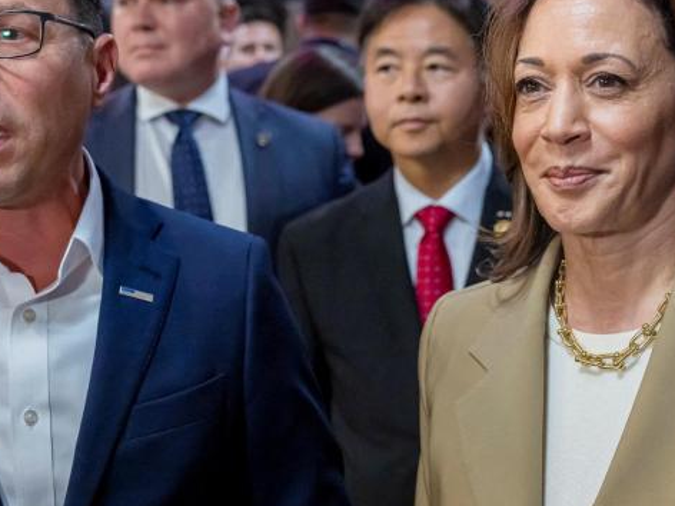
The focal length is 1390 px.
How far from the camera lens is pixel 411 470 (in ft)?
8.95

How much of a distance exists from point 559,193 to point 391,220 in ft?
3.70

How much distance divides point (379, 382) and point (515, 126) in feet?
3.26

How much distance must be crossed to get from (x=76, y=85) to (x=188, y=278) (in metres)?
0.30

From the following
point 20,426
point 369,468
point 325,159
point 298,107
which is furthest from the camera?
point 298,107

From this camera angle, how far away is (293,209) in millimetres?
3581

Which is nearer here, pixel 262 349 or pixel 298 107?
pixel 262 349

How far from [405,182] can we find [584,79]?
47.9 inches

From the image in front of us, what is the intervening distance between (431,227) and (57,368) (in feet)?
4.37

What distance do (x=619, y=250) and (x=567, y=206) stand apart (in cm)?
11

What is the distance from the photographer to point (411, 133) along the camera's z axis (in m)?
3.06

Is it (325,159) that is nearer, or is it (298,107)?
(325,159)

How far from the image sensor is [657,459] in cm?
176

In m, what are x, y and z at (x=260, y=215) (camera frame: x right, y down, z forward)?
(-0.20, -0.10, 3.55)

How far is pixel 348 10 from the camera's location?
5.59 metres

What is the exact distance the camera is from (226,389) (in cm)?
186

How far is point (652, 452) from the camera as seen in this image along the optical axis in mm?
1760

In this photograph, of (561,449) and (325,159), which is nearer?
(561,449)

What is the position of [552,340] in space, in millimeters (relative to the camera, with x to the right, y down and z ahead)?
(305, 125, 1967)

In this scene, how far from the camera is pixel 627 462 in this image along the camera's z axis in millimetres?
1758

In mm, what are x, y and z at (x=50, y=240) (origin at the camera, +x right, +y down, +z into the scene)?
(-384, -16, 1862)

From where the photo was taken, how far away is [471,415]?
193 centimetres

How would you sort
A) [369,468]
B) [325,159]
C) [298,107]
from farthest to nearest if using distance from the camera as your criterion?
[298,107]
[325,159]
[369,468]
